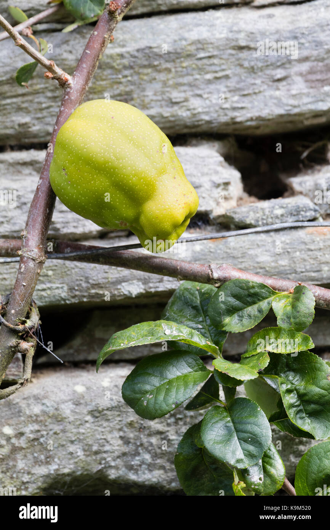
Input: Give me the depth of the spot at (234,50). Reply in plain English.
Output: Roughly 0.378 m.
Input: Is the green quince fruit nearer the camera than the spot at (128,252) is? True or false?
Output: true
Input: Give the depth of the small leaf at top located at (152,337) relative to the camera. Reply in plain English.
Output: Roughly 0.268 m.
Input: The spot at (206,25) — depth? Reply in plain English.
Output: I'd estimate 0.380 m.
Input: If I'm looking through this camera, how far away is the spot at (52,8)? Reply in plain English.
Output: About 0.377 m from the camera.
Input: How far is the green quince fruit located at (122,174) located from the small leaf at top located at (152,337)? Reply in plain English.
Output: About 0.074 m.
